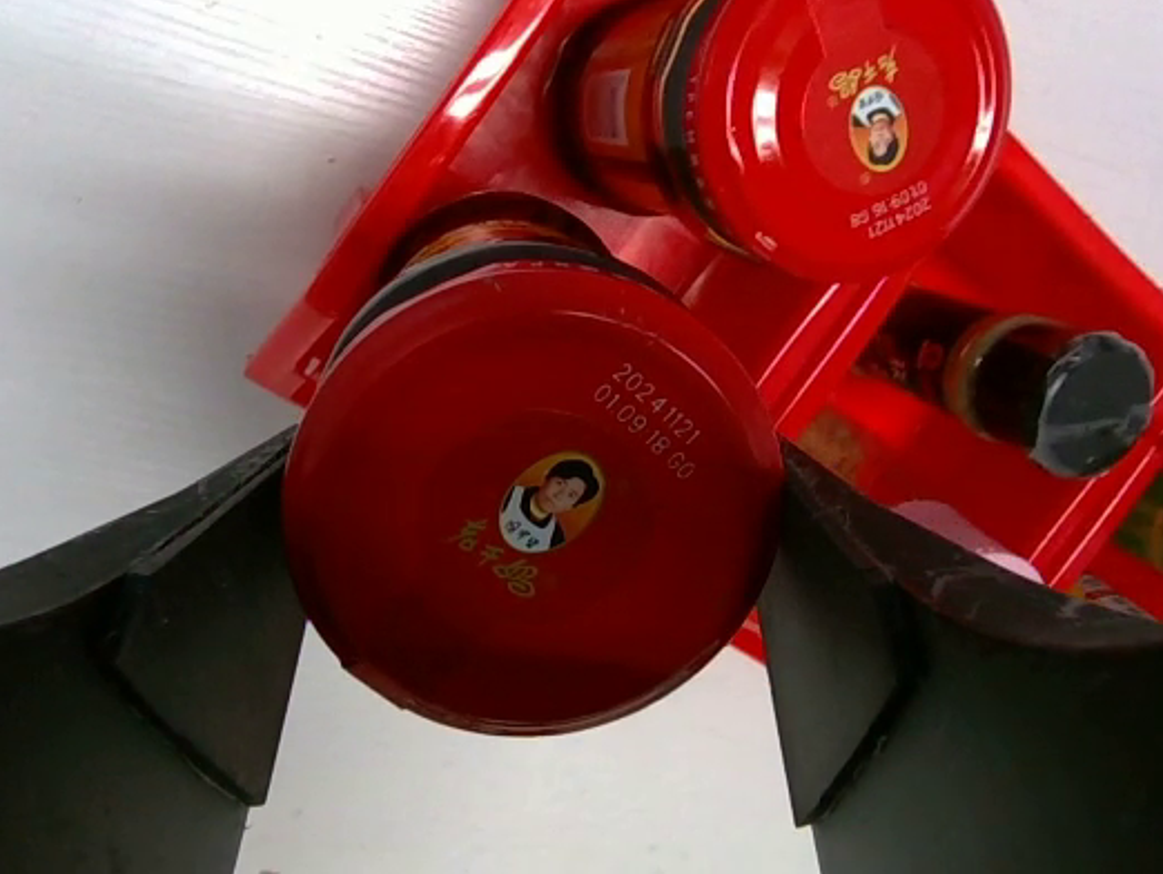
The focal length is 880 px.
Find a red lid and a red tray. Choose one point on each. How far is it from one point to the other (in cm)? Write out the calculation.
Red lid: pixel (502, 609), depth ≈ 11.3 cm
Red tray: pixel (1025, 253), depth ≈ 27.0 cm
Offset across the image ≈ 16.4 cm
Depth offset = 27.0 - 11.3 = 15.7 cm
Distance = √(offset across the image² + depth offset²) = √(16.4² + 15.7²) = 22.7 cm
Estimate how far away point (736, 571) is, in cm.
11.6
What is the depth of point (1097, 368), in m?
0.227
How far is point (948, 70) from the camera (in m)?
0.159
